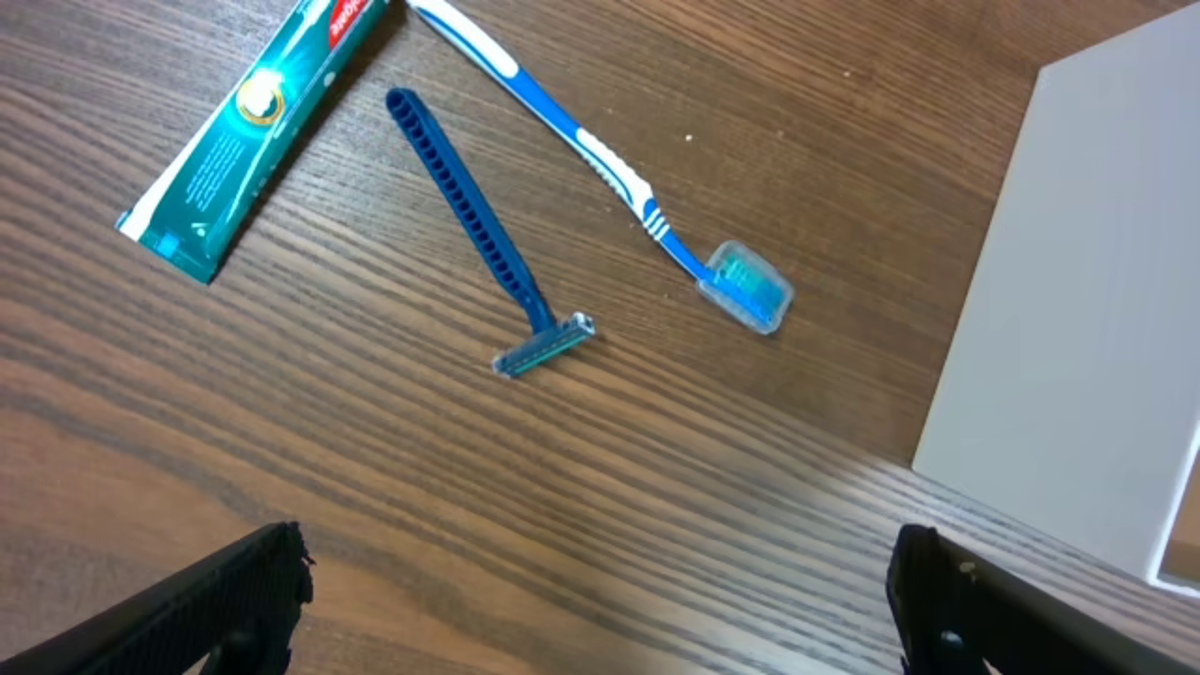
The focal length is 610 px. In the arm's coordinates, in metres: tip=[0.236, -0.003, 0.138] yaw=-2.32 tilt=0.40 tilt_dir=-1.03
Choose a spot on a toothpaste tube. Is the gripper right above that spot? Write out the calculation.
Toothpaste tube: pixel (184, 216)
Where the gripper would land: (555, 397)
Error right in the picture: about -0.133 m
Error up in the picture: about 0.067 m
Picture right, in the arm's axes = (cos(yaw), sin(yaw)) = (cos(-2.32), sin(-2.32)) = (-0.681, -0.732)
Picture up, in the arm's axes = (-sin(yaw), cos(yaw)) = (0.732, -0.681)
Move = error right * picture right + error up * picture up = -0.133 * (-0.681, -0.732) + 0.067 * (0.732, -0.681) = (0.140, 0.052) m
Target = tip + move = (0.236, -0.003) + (0.140, 0.052) = (0.376, 0.049) m
Length of the move = sqrt(0.140^2 + 0.052^2) = 0.149 m
Lined up (within 0.02 m)? 0.149 >= 0.02, so no
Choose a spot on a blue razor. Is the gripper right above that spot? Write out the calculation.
Blue razor: pixel (555, 336)
Where the gripper would land: (555, 397)
Error right in the picture: about 0.000 m
Error up in the picture: about 0.025 m
Picture right, in the arm's axes = (cos(yaw), sin(yaw)) = (cos(-2.32), sin(-2.32)) = (-0.681, -0.732)
Picture up, in the arm's axes = (-sin(yaw), cos(yaw)) = (0.732, -0.681)
Move = error right * picture right + error up * picture up = 0.000 * (-0.681, -0.732) + 0.025 * (0.732, -0.681) = (0.018, -0.017) m
Target = tip + move = (0.236, -0.003) + (0.018, -0.017) = (0.254, -0.020) m
Length of the move = sqrt(0.018^2 + (-0.017)^2) = 0.025 m
Lined up (within 0.02 m)? 0.025 >= 0.02, so no
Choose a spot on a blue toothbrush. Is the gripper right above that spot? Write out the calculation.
Blue toothbrush: pixel (743, 284)
Where the gripper would land: (555, 397)
Error right in the picture: about 0.073 m
Error up in the picture: about 0.046 m
Picture right, in the arm's axes = (cos(yaw), sin(yaw)) = (cos(-2.32), sin(-2.32)) = (-0.681, -0.732)
Picture up, in the arm's axes = (-sin(yaw), cos(yaw)) = (0.732, -0.681)
Move = error right * picture right + error up * picture up = 0.073 * (-0.681, -0.732) + 0.046 * (0.732, -0.681) = (-0.016, -0.085) m
Target = tip + move = (0.236, -0.003) + (-0.016, -0.085) = (0.220, -0.088) m
Length of the move = sqrt((-0.016)^2 + (-0.085)^2) = 0.086 m
Lined up (within 0.02 m)? 0.086 >= 0.02, so no
